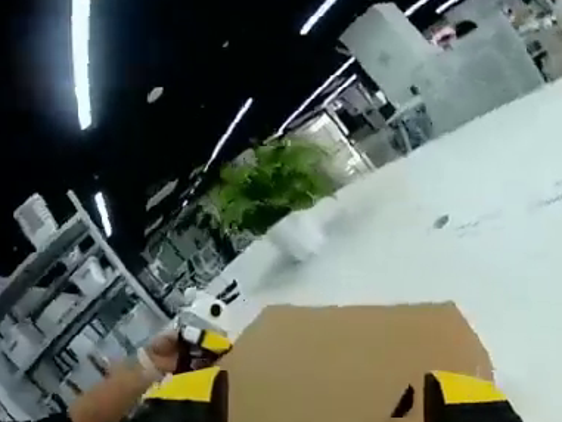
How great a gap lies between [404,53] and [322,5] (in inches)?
56.06

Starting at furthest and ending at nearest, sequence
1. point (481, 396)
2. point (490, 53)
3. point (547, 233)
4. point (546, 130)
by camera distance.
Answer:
point (490, 53)
point (546, 130)
point (547, 233)
point (481, 396)

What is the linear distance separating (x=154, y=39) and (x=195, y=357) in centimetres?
319.4

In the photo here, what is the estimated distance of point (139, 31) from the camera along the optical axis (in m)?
2.37

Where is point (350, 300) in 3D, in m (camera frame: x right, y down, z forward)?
(0.088, 0.113, 0.375)

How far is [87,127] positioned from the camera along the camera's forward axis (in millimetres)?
2890

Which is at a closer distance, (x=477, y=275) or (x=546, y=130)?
(x=477, y=275)

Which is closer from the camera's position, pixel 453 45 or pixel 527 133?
pixel 527 133

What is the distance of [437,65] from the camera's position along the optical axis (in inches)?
32.31

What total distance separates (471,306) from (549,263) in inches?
3.02

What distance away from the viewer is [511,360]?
0.14 metres

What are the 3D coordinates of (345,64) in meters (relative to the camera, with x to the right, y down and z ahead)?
(0.989, -2.390, 4.512)

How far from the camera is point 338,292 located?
418 mm

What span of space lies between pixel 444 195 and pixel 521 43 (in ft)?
2.01

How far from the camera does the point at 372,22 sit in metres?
4.04

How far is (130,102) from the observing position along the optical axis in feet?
10.32

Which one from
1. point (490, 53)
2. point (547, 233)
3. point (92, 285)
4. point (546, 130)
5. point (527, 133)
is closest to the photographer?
point (547, 233)

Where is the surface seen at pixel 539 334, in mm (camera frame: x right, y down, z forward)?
(163, 76, 134)

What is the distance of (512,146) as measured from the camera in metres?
0.39

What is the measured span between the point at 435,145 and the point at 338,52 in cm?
445.6

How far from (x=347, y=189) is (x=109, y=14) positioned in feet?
8.23

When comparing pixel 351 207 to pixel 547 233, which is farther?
pixel 351 207

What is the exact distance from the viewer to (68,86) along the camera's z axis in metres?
2.25
